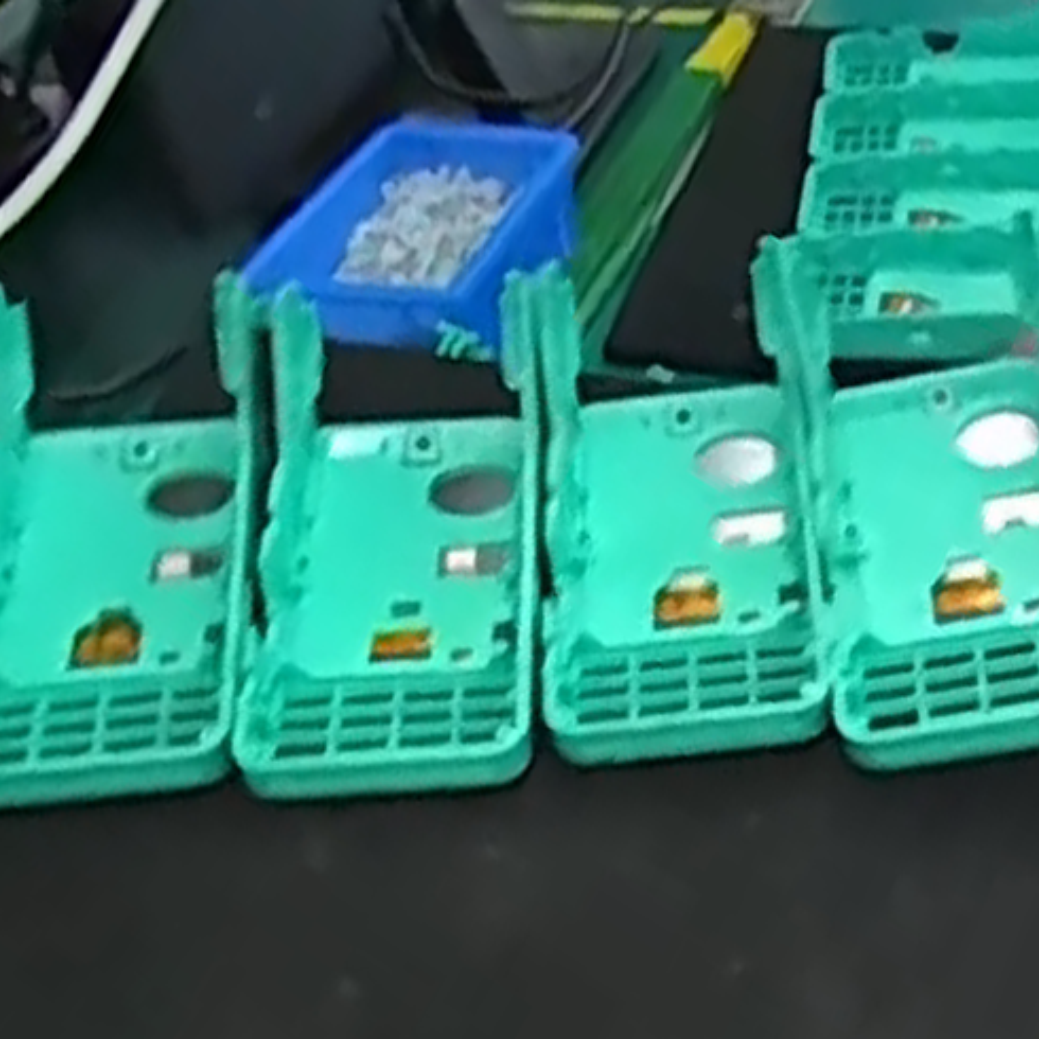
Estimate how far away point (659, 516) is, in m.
0.448
